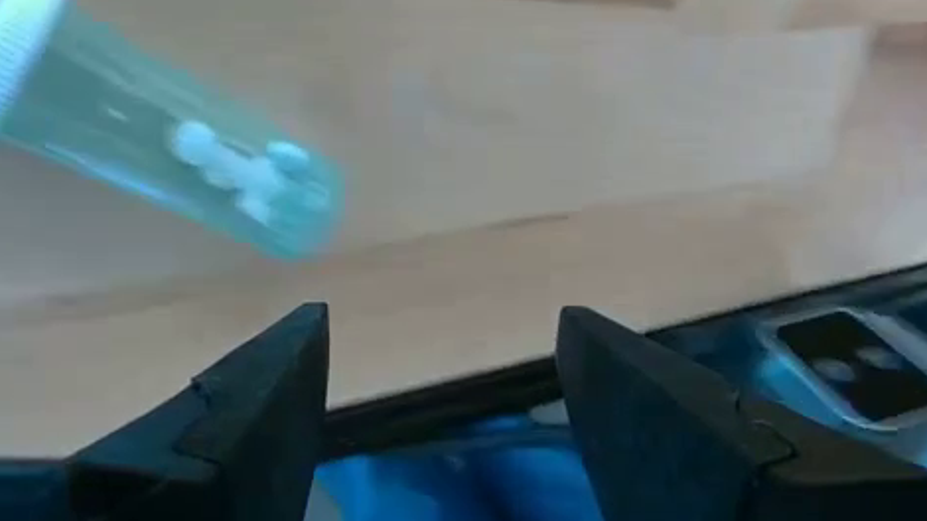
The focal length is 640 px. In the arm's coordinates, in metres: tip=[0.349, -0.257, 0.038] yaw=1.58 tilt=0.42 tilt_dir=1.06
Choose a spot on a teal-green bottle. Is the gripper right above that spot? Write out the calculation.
Teal-green bottle: at (52, 89)
Going straight down, the gripper lands at: (360, 196)
Offset right in the image: about -0.059 m
Offset up in the image: about 0.035 m
Image right, in the arm's axes = (cos(yaw), sin(yaw)) = (cos(1.58), sin(1.58)) = (-0.009, 1.000)
Image up, in the arm's axes = (-sin(yaw), cos(yaw)) = (-1.000, -0.009)
Move = offset right * image right + offset up * image up = -0.059 * (-0.009, 1.000) + 0.035 * (-1.000, -0.009) = (-0.034, -0.059) m
Goal = tip + move = (0.349, -0.257) + (-0.034, -0.059) = (0.315, -0.316) m
Distance to move = sqrt((-0.034)^2 + (-0.059)^2) = 0.068 m
Lined up (within 0.02 m)? 0.068 >= 0.02, so no
